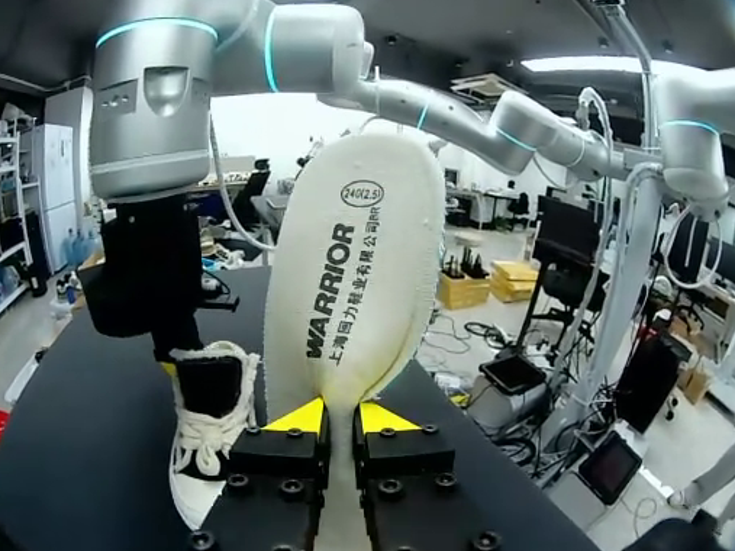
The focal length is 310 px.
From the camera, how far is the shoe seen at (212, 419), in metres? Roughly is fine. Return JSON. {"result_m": 0.23}
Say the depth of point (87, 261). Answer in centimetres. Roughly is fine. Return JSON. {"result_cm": 107}
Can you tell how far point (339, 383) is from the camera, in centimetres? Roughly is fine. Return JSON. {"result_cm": 11}
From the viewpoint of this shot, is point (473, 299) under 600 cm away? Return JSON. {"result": true}
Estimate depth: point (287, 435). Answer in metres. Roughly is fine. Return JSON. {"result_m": 0.08}
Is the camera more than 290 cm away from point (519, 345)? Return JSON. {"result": false}
